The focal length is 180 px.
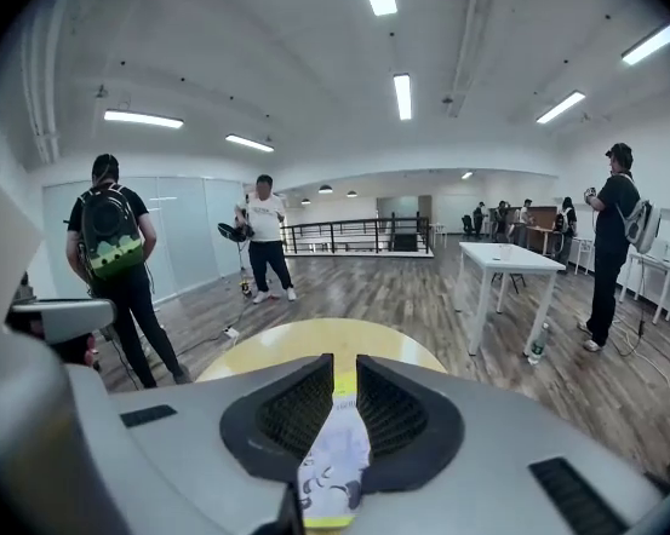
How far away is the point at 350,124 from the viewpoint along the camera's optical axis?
13.128 feet

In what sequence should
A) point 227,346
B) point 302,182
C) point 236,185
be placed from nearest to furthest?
point 227,346, point 236,185, point 302,182

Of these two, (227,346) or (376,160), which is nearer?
(227,346)

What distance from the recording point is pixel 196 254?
356.5cm

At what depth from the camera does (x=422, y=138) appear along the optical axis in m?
3.559

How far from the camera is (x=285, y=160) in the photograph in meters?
5.106

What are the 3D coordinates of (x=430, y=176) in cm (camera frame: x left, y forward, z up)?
(-299.1, 502.5, 289.8)

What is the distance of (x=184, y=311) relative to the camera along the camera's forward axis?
2414mm

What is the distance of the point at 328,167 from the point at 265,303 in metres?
4.004

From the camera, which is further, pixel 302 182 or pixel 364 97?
pixel 302 182

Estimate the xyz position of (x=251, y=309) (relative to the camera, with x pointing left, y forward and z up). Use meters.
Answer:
(1.157, 2.404, -0.576)

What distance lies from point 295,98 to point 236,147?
2.091 meters

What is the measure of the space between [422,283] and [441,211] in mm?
3912

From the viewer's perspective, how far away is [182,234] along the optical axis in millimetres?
3239

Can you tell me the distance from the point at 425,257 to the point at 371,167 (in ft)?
8.711

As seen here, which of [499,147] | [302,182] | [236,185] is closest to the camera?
[499,147]

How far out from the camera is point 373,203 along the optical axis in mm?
5939

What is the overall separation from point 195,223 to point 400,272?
4.431m

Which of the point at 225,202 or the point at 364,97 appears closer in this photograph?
the point at 364,97

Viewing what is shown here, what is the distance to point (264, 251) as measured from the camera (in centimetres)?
230.3

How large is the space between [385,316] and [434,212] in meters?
4.924

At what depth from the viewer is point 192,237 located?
3.437m

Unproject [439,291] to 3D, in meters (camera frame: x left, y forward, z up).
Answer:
(-1.474, 2.376, -0.338)
